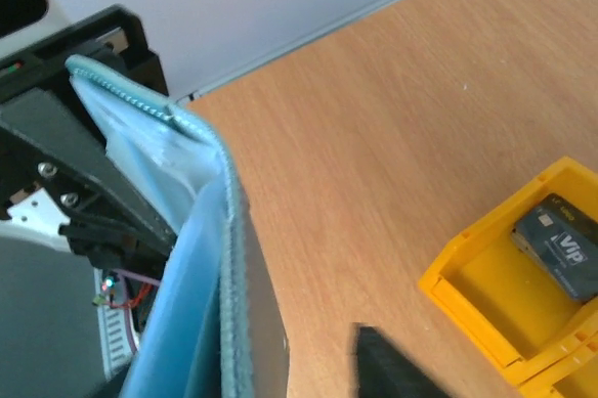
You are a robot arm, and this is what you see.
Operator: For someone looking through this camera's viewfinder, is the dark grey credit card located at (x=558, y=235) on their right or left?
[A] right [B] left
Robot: [A]
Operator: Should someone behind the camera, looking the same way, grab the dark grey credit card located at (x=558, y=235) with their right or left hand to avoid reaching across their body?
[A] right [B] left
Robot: [A]
